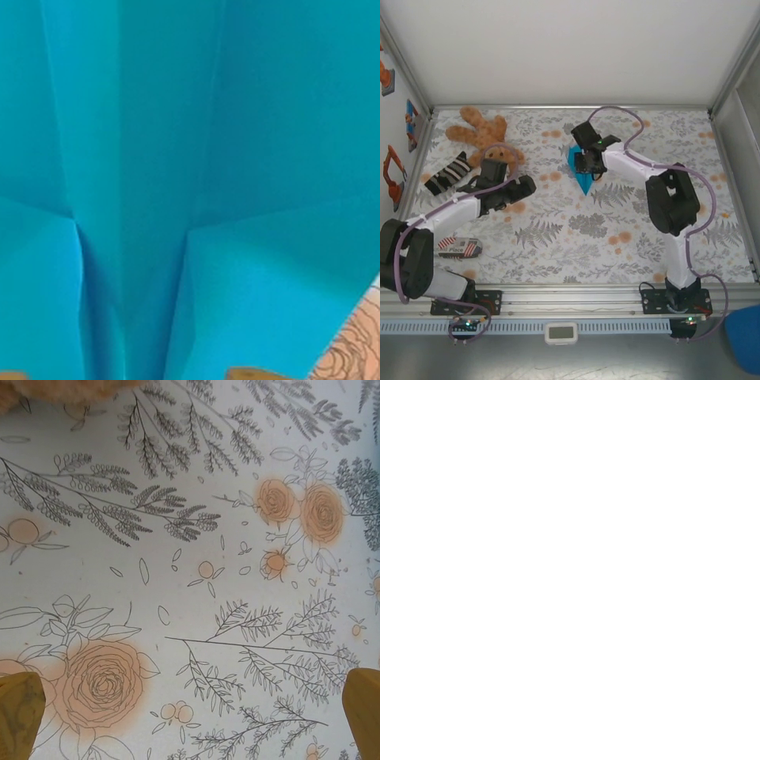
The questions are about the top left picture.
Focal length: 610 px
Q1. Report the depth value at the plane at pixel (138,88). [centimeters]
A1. about 12.4 centimeters

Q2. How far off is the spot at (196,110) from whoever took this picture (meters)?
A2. about 0.134 meters

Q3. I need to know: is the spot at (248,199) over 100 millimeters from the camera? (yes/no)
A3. yes

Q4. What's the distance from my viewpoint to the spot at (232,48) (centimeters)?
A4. about 13.5 centimeters

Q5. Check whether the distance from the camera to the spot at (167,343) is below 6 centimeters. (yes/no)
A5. no

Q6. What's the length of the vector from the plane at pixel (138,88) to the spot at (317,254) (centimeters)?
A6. about 5.3 centimeters

